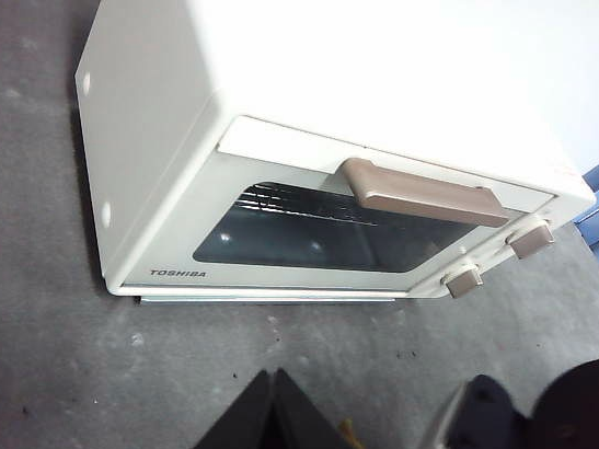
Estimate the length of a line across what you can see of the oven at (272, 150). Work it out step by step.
Actual size ≈ 37.4 cm
Edges: (84, 150), (559, 150)
Apparent size = 559 − 84 = 475 px
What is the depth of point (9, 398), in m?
0.293
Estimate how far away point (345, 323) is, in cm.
48.1
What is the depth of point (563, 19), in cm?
72.8
